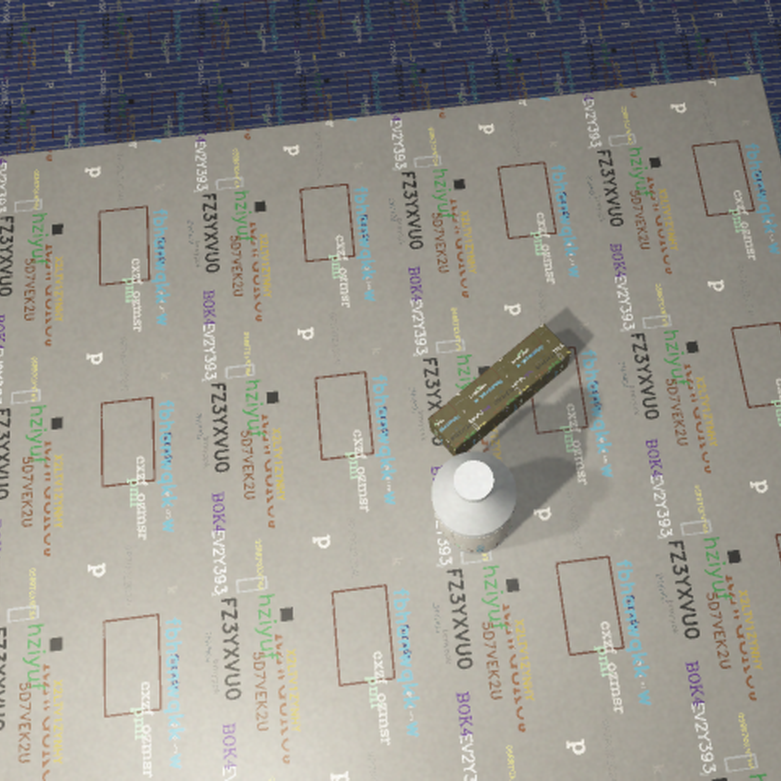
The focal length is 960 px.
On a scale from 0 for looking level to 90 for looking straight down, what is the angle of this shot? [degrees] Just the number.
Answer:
72
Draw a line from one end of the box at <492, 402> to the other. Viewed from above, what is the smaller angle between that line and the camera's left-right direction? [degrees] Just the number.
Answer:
39
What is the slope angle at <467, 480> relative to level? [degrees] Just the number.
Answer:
0
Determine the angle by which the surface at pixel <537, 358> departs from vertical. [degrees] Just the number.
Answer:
90
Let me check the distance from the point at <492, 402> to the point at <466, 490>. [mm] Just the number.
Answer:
161
